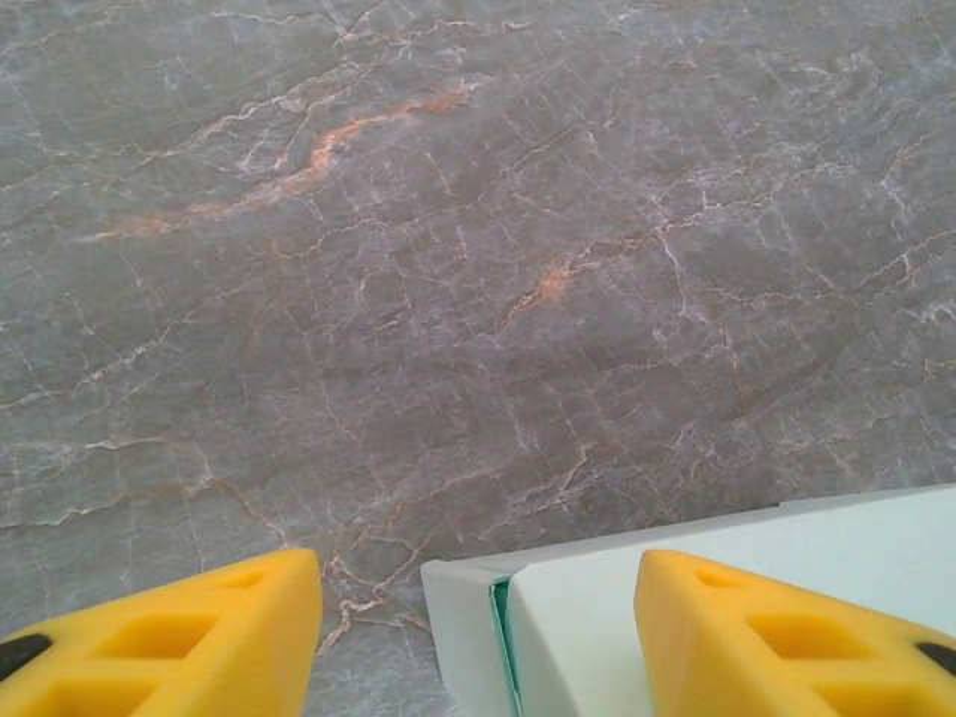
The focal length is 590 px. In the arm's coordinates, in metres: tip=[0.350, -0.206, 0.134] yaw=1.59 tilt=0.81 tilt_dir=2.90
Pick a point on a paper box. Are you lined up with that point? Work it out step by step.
Paper box: at (590, 620)
Going straight down, the gripper lands at: (394, 566)
Gap right in the picture ~ 0.028 m
Gap up in the picture ~ -0.009 m
Picture right, in the arm's axes = (cos(yaw), sin(yaw)) = (cos(1.59), sin(1.59)) = (-0.019, 1.000)
Picture up, in the arm's axes = (-sin(yaw), cos(yaw)) = (-1.000, -0.019)
Move = gap right * picture right + gap up * picture up = 0.028 * (-0.019, 1.000) + (-0.009) * (-1.000, -0.019) = (0.008, 0.028) m
Target = tip + move = (0.350, -0.206) + (0.008, 0.028) = (0.358, -0.178) m
Distance to move = sqrt(0.008**2 + 0.028**2) = 0.029 m
Lined up (within 0.02 m)? 0.029 >= 0.02, so no
